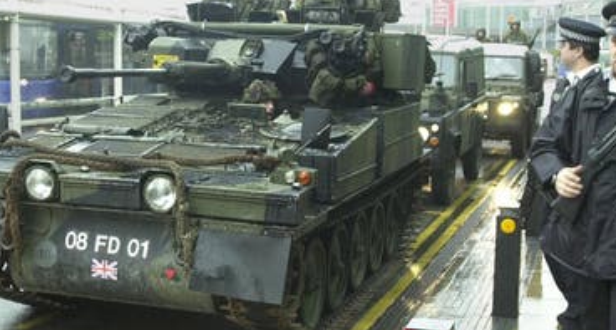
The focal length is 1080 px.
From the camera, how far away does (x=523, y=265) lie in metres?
10.6

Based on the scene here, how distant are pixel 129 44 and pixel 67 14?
10950 millimetres

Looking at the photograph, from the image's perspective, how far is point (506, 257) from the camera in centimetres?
844

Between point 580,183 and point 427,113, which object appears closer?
point 580,183

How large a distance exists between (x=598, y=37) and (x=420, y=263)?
4.39 meters

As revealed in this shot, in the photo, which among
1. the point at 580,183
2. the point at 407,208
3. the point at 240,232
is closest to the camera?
the point at 580,183

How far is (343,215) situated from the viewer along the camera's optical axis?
8.33m

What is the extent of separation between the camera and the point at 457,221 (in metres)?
13.5

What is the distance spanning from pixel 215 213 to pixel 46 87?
16.6 metres

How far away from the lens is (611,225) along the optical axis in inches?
195

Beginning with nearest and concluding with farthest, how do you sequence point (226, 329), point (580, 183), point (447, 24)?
point (580, 183) < point (226, 329) < point (447, 24)

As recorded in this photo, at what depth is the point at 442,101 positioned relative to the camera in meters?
14.1

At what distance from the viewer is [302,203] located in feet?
22.2

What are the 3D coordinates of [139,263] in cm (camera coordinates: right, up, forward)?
(-109, -64, 696)

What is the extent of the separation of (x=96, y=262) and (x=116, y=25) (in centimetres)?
1615

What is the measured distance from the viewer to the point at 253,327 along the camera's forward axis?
282 inches

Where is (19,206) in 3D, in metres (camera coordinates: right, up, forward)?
(-1.96, -0.28, 7.26)

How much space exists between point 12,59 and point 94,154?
497 inches

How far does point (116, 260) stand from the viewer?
702cm

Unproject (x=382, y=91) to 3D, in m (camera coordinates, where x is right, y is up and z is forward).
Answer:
(0.71, 0.71, 10.48)

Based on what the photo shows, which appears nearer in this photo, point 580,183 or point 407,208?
point 580,183

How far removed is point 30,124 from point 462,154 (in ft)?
30.5

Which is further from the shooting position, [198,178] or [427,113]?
[427,113]
